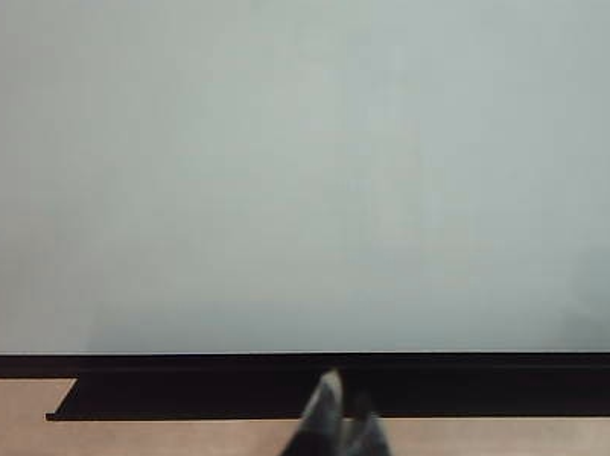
How big is the sideways gap from the hand to the whiteboard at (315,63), and which way? Give it in cm. No need to be exact. Left: 6 cm
Tell me the distance between the camera and the whiteboard. Give it in cm. No need to be exact. 52 cm
